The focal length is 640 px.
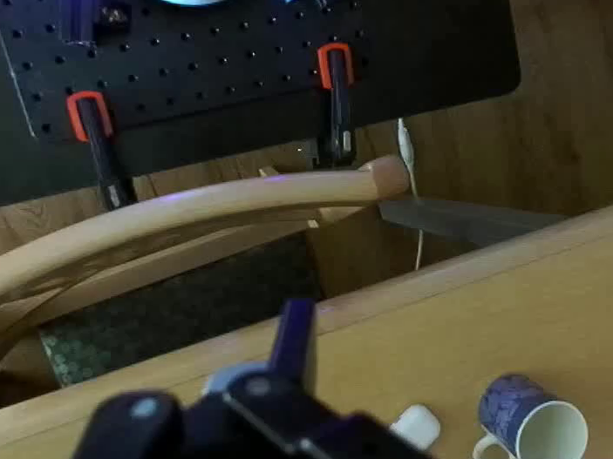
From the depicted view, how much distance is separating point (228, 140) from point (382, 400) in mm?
301

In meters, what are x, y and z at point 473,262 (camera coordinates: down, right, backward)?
(0.035, 0.176, -0.656)

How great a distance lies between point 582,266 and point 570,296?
0.119 ft

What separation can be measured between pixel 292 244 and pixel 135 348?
0.26 m

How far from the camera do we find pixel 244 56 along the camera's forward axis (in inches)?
23.12

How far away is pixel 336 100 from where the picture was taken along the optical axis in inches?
22.90

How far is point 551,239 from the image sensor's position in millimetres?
670

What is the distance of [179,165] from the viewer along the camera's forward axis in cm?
59.2

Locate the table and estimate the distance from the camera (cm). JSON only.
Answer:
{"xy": [527, 301], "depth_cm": 67.1}

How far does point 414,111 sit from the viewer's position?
62.4 centimetres

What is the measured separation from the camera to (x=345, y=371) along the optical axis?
25.07 inches

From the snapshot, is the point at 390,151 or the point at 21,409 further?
the point at 390,151

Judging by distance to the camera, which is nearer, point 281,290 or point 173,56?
point 173,56

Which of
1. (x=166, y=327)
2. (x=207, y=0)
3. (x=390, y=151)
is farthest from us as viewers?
(x=390, y=151)

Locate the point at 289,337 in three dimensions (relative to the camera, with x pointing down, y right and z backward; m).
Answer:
(0.023, -0.004, -0.136)

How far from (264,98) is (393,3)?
15.4 centimetres

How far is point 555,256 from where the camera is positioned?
0.67 m

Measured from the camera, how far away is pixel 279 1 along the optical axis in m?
0.59
